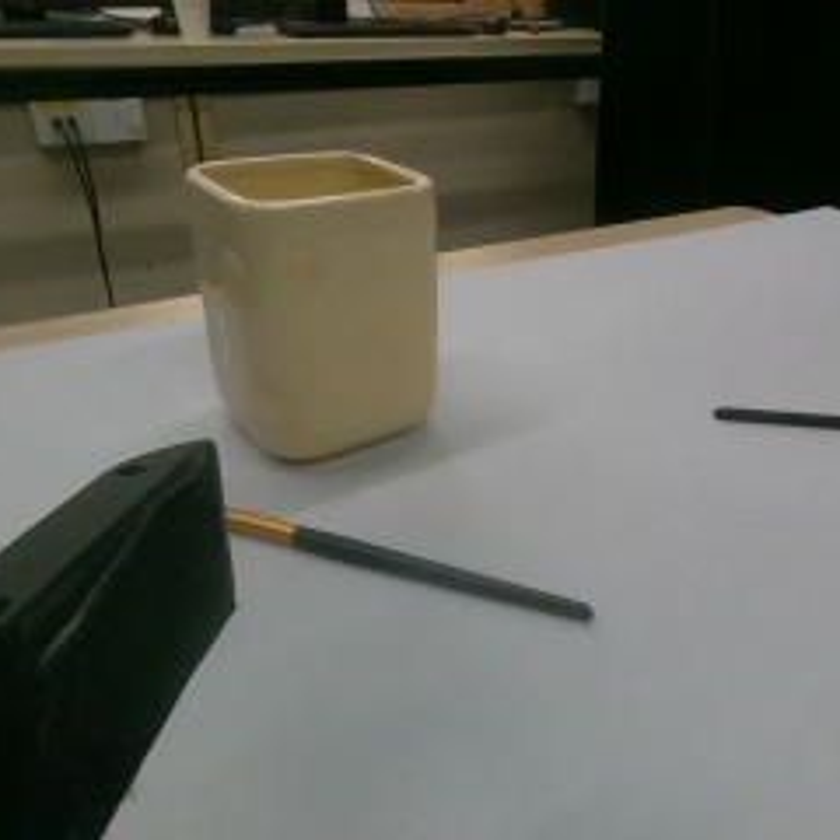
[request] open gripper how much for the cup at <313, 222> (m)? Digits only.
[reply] 0.092
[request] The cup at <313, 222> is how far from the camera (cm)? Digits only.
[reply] 26.9
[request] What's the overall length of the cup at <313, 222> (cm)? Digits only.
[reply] 13.3
